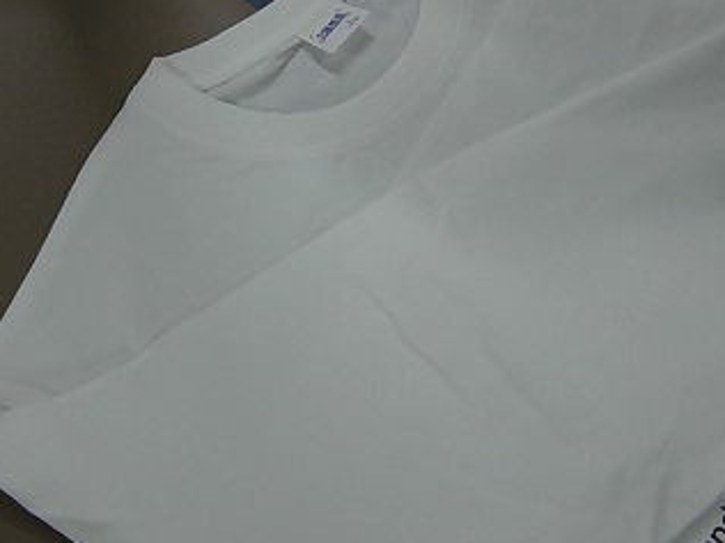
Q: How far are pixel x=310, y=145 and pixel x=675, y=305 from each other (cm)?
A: 18.0 cm
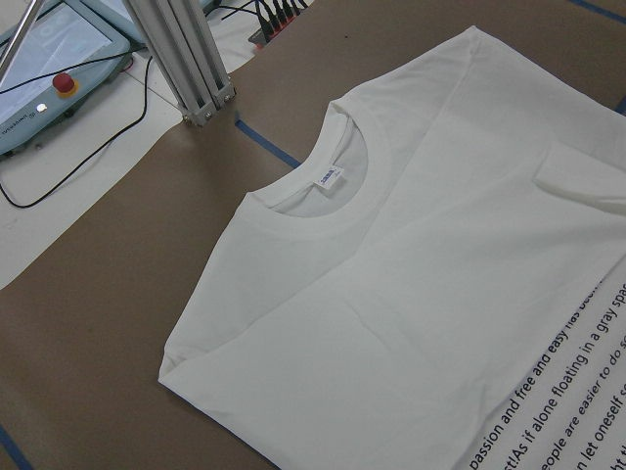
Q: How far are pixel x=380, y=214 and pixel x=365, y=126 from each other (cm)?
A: 11.6 cm
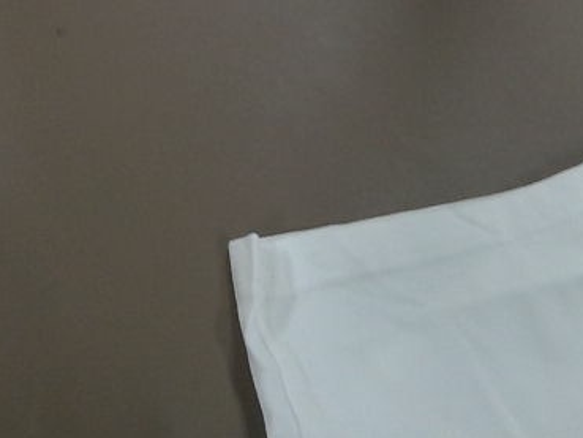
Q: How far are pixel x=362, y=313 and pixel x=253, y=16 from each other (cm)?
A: 12.8 cm
